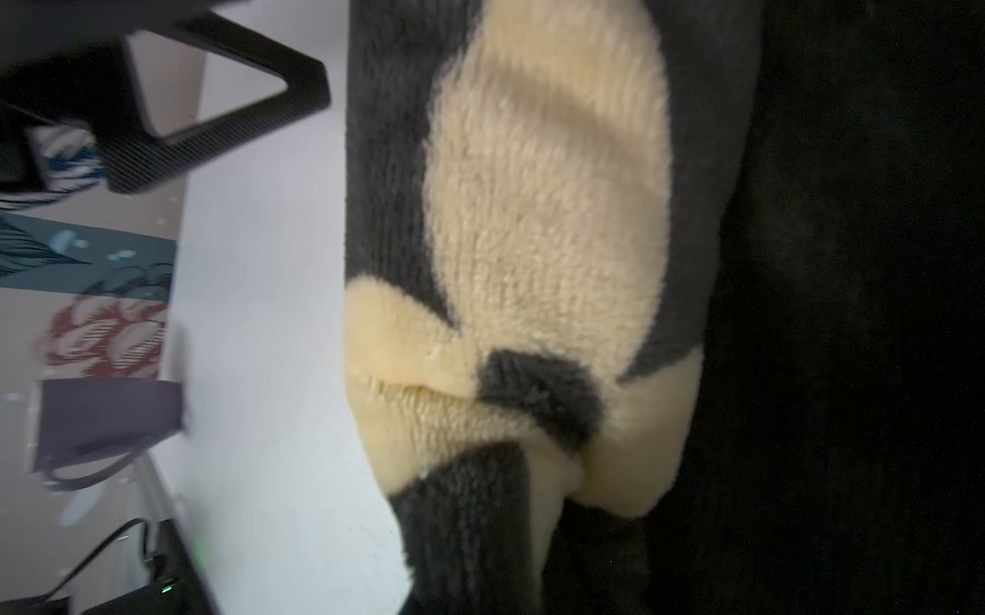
<question>depth of the cloth seen at (533, 265)
Answer in a sentence.</question>
<answer>From the viewpoint of this photo, the cloth seen at (533, 265) is 5.9 cm away.</answer>
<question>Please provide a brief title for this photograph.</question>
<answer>Plush Fabric Beside a White Surface</answer>
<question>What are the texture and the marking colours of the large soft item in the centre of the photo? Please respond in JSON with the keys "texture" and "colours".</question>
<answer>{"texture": "fuzzy", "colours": ["cream", "dark grey"]}</answer>
<question>How do I reposition the tool tip sideways and up or down so it's aimed at the cloth seen at (533, 265)? Answer in a sentence.</question>
<answer>Pointing the fingers straight at the cloth seen at (533, 265) calls for a shift of 0.7 cm right and 6.7 cm up.</answer>
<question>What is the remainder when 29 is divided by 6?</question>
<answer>The remainder is 5.</answer>
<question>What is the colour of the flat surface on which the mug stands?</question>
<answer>The flat surface is white.</answer>
